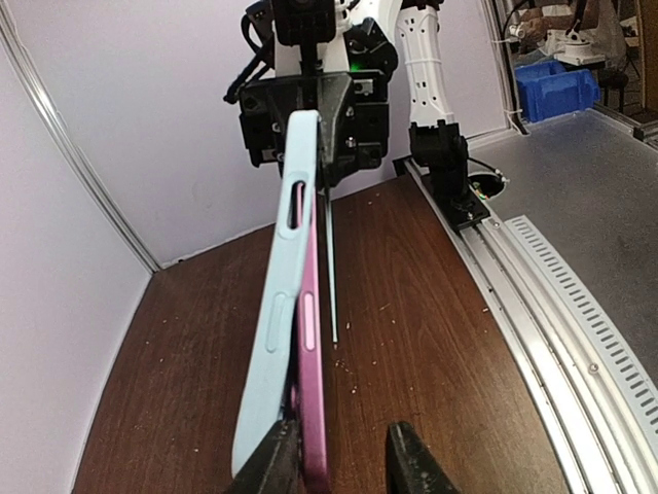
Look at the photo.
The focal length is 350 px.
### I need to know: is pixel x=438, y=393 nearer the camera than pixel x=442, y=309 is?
Yes.

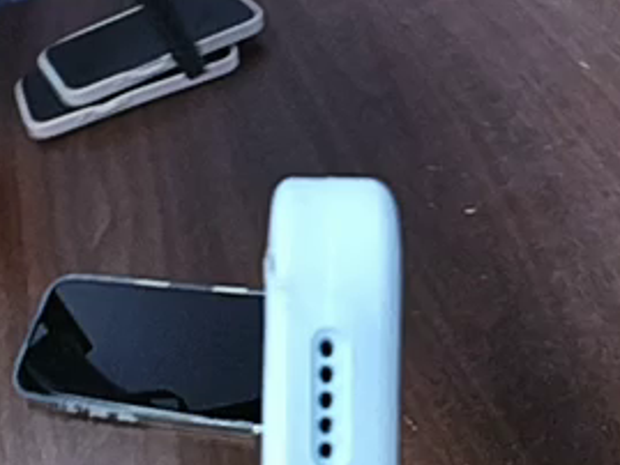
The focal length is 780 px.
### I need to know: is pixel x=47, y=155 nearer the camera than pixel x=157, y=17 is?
No.

